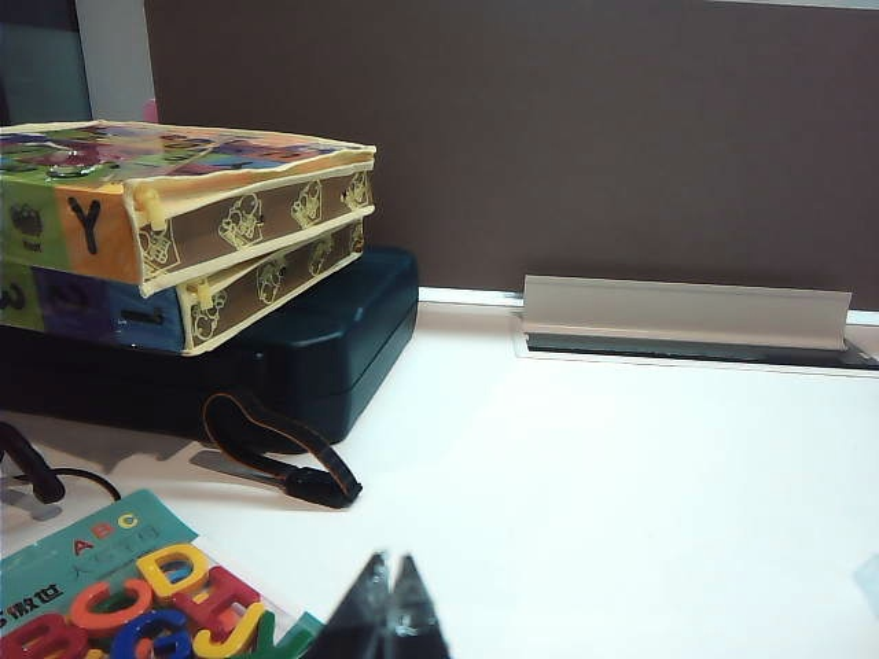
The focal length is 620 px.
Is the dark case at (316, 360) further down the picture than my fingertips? No
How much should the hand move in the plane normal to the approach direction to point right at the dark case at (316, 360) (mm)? Left by 86 mm, down by 145 mm
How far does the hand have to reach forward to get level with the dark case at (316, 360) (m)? 0.298 m
